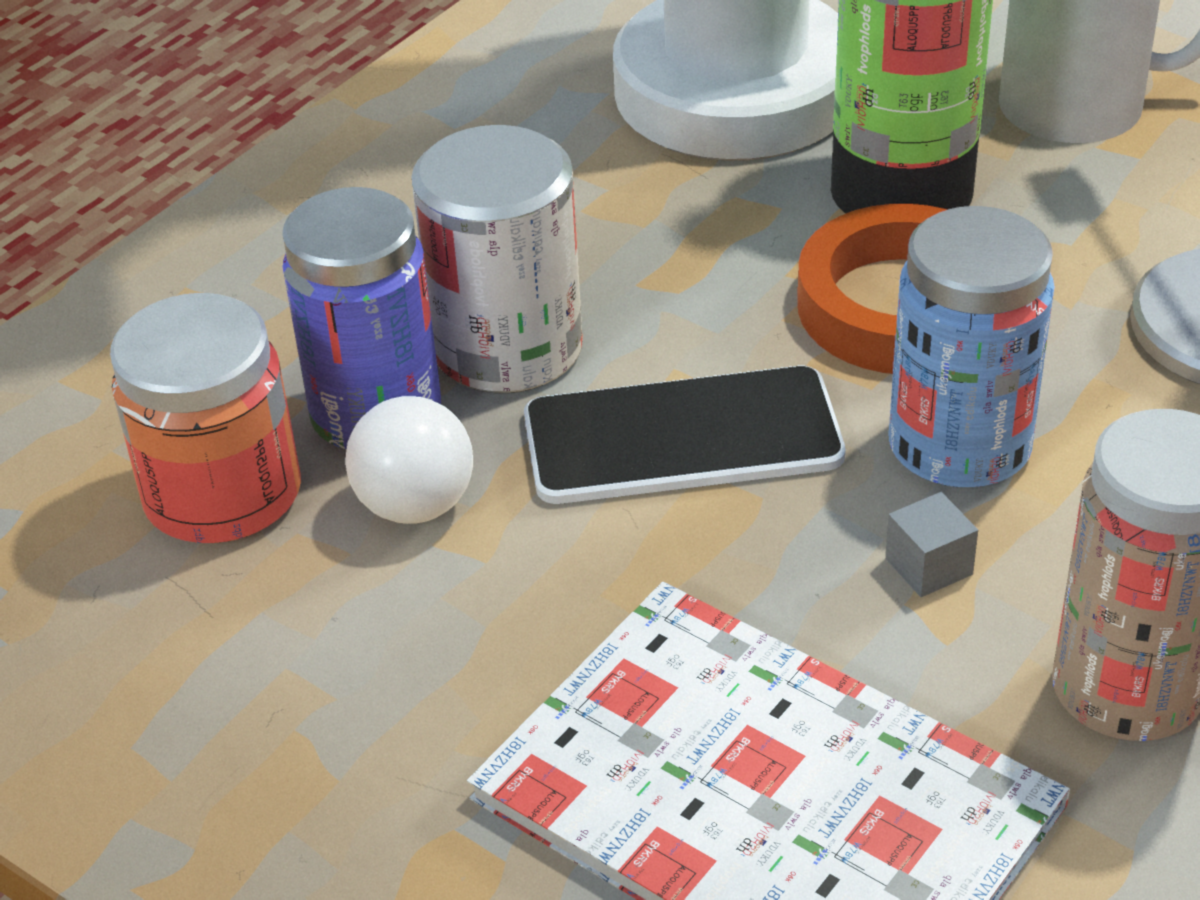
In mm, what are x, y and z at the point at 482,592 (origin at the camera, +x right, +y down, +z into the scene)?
(-51, 62, 904)

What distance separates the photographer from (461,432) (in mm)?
918

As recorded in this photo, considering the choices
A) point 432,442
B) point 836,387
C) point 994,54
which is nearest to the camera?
point 432,442

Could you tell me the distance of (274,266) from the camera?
3.554 feet

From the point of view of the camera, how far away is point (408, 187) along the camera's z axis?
1.13m

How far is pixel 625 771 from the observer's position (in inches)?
32.02

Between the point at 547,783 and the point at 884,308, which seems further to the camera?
the point at 884,308

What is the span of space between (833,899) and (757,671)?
11.4 centimetres

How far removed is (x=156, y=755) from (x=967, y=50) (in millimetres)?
513

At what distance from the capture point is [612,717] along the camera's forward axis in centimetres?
83.4

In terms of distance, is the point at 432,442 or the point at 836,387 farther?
the point at 836,387

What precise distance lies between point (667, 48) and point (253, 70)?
188.2cm

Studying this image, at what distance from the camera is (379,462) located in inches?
35.46

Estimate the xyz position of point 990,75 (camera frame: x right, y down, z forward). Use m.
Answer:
(0.224, -0.215, 1.189)

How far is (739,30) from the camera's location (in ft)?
3.64

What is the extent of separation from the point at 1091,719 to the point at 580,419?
0.28 meters

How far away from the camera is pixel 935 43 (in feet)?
3.31

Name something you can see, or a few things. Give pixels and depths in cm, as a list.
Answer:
- book [758, 775]: 80.9 cm
- block [931, 544]: 87.7 cm
